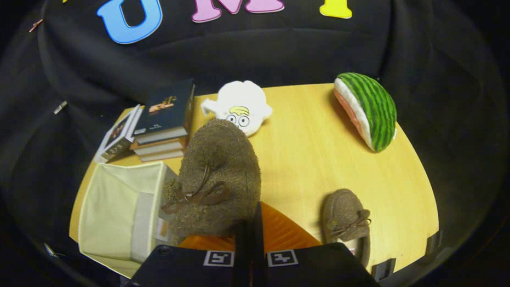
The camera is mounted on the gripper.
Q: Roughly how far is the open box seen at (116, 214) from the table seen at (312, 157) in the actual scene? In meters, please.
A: About 0.516 meters
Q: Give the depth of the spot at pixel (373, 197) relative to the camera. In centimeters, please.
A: About 33.3 centimeters
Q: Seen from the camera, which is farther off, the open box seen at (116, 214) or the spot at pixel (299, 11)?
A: The spot at pixel (299, 11)
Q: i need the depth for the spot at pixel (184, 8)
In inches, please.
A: About 17.9 inches
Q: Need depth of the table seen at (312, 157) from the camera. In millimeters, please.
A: About 438 millimeters
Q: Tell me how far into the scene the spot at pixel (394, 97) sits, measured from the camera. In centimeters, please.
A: About 73.3 centimeters
